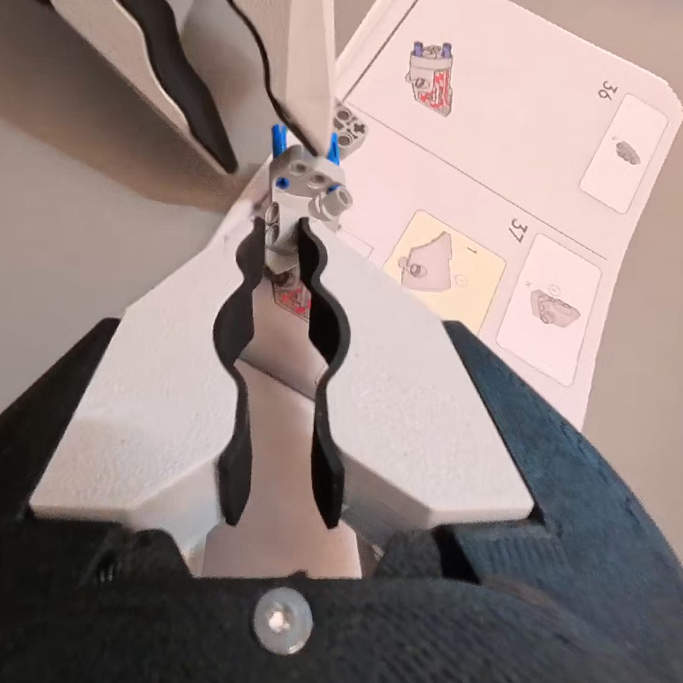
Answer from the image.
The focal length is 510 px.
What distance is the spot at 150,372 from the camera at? approximately 3.2 in
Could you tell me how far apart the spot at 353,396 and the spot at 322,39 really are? approximately 3.5 in
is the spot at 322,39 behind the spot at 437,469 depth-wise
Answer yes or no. yes
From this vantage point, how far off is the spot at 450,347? approximately 3.6 in
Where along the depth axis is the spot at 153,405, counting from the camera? approximately 3.0 in
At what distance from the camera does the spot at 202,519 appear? approximately 3.0 in
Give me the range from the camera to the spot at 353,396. approximately 3.2 in
